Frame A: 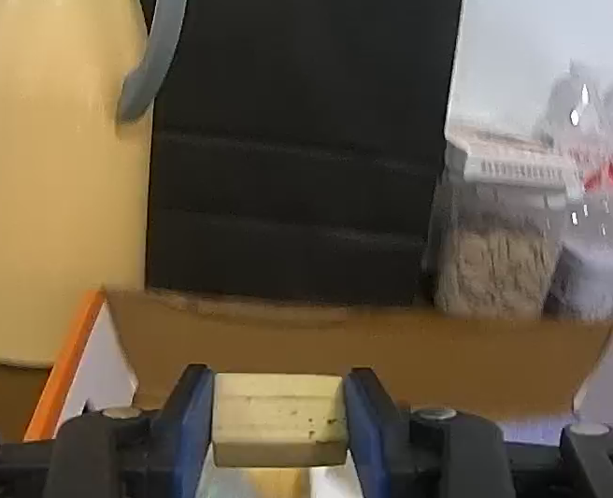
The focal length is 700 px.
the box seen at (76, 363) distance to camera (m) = 0.30
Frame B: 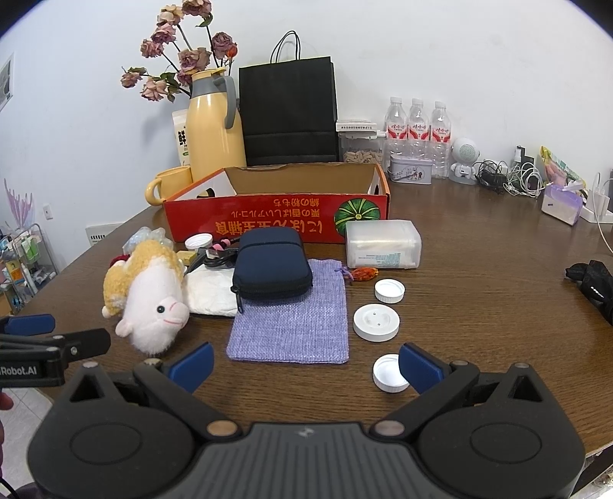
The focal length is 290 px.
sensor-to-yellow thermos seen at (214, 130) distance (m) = 0.55
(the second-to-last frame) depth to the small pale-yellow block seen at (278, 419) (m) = 0.13
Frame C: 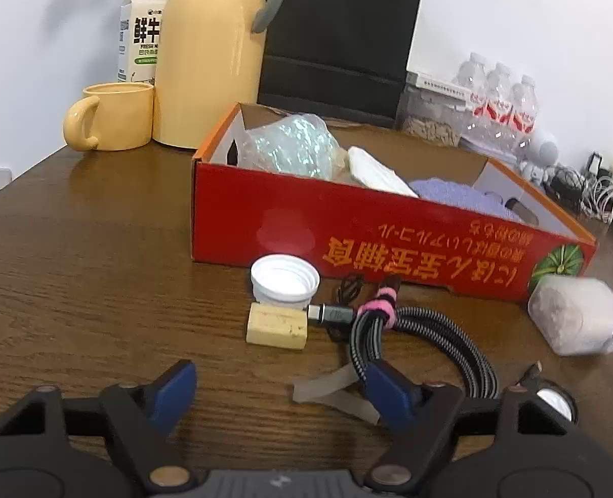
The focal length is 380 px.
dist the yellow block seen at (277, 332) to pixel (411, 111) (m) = 0.50
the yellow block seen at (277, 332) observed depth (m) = 0.19
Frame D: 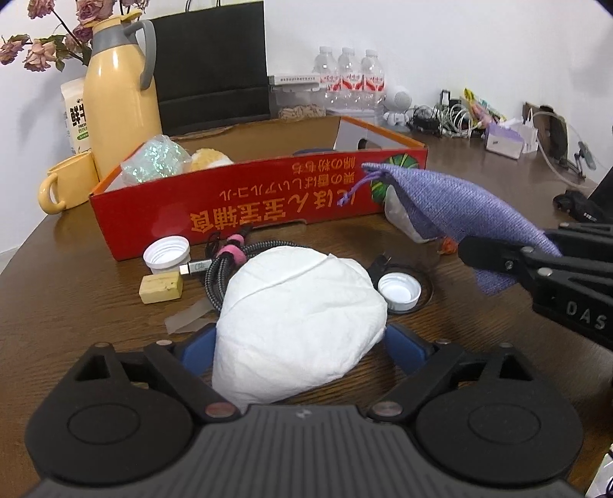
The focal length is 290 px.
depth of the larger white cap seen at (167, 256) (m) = 0.21
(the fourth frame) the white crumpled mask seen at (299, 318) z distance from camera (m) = 0.13
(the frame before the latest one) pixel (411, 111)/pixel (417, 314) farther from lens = pixel (411, 111)
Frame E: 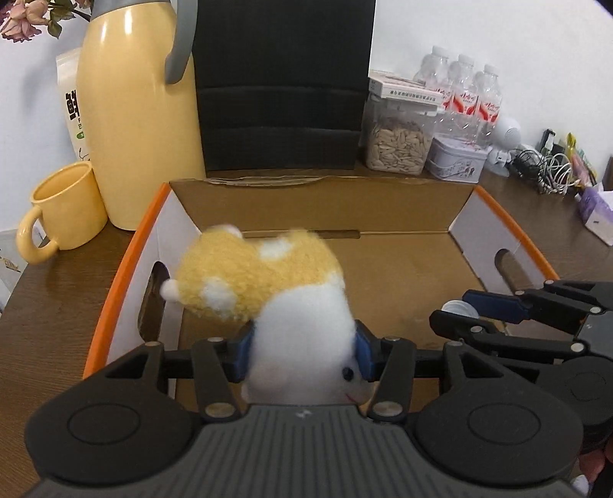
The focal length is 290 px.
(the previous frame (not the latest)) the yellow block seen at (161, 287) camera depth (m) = 0.19
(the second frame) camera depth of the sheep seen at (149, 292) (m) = 0.22
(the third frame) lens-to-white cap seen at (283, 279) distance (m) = 0.22
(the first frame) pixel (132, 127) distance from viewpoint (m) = 0.40
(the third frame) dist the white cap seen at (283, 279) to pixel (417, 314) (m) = 0.08
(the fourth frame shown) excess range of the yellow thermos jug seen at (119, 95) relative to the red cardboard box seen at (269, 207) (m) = 0.08
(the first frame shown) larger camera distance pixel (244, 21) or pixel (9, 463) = pixel (244, 21)
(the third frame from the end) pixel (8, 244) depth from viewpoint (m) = 0.22
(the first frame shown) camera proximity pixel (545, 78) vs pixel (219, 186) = pixel (219, 186)
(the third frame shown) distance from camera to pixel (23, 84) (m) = 0.59
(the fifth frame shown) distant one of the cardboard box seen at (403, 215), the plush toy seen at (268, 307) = cardboard box
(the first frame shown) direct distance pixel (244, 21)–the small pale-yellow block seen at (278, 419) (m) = 0.43
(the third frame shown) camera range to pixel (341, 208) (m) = 0.23
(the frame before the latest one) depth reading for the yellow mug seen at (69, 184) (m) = 0.35
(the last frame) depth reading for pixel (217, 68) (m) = 0.31
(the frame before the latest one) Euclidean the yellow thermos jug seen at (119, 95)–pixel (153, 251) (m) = 0.32
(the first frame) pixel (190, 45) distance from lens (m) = 0.51
